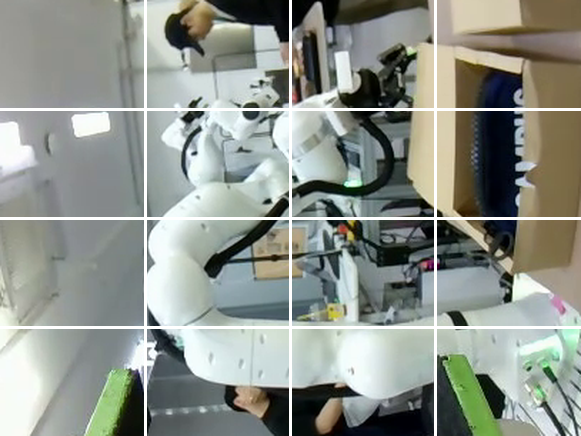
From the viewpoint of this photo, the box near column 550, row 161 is 0.51 meters away.
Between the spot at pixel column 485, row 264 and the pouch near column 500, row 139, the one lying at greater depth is the spot at pixel column 485, row 264.
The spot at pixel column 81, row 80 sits 4.15 meters from the camera.
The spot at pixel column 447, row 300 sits 2.36 meters from the camera.
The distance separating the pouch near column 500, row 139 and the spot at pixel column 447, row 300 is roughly 1.89 meters.
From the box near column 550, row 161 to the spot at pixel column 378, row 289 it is 1.99 meters.
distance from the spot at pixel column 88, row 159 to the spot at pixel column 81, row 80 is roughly 0.69 meters
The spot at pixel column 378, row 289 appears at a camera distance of 2.45 meters.
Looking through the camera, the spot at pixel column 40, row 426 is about 2.61 meters away.
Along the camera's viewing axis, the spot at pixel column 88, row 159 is 4.19 meters out.
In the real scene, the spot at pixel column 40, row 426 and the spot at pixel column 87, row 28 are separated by 3.50 meters, point to point.
